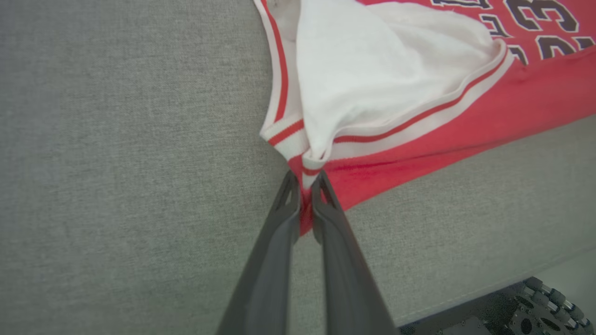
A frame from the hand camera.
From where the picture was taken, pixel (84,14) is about 12.3 centimetres away.
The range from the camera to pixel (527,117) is 16.3 centimetres.
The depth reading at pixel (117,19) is 12.5 centimetres.
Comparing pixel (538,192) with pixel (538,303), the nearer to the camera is pixel (538,192).
